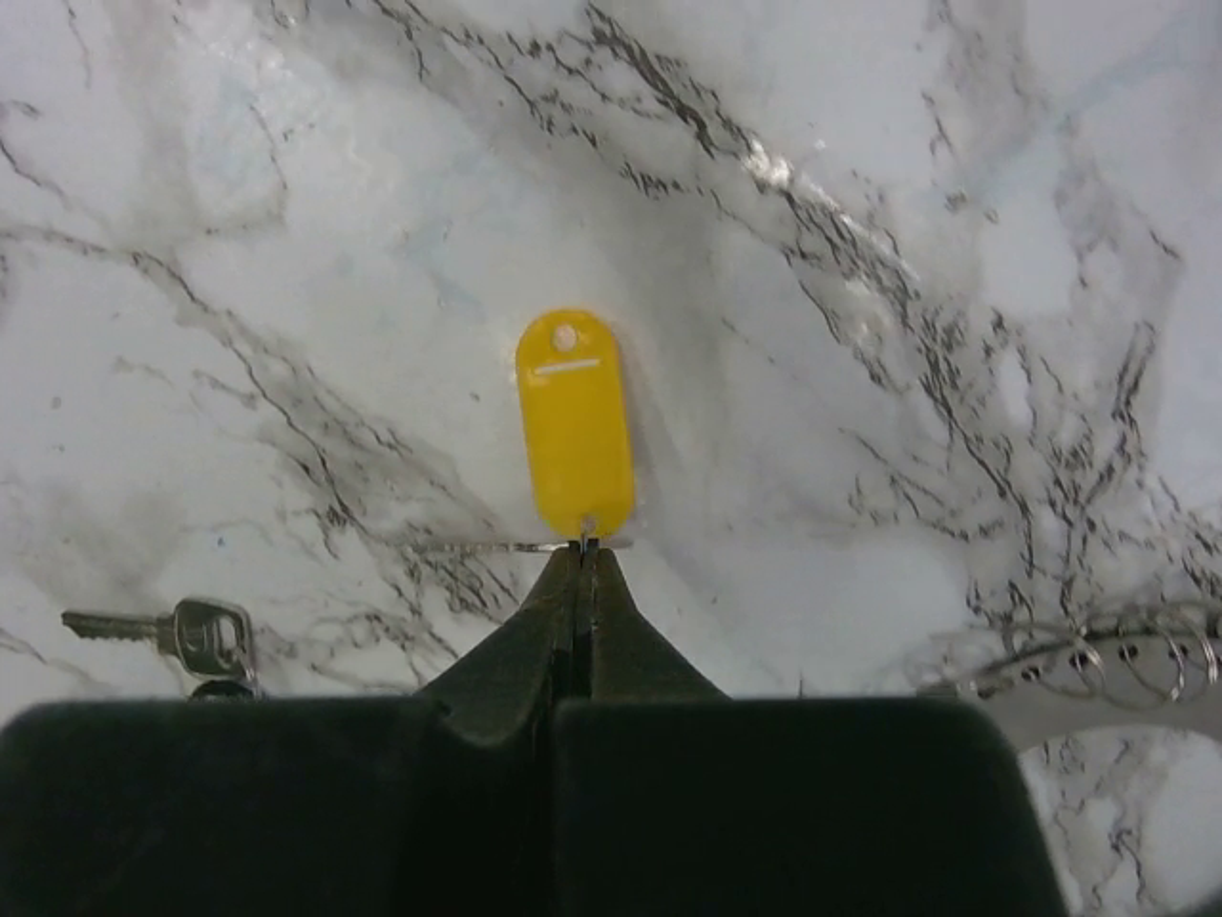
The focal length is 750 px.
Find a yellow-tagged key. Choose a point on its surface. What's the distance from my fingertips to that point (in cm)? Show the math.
Where the fingertips would meet: pixel (585, 562), depth ~ 14.9 cm
Yellow-tagged key: pixel (569, 390), depth ~ 15.6 cm
Forward = object depth - fingertip depth = 15.6 - 14.9 = 0.7 cm
Right of the fingertips ~ -0.3 cm
Down from the fingertips ~ -3.4 cm
Straight-line distance = sqrt(forward**2 + right**2 + down**2) = sqrt(0.7**2 + (-0.3)**2 + (-3.4)**2) = 3.5 cm
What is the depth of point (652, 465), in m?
0.17
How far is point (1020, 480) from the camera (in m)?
0.17
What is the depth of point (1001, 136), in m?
0.14
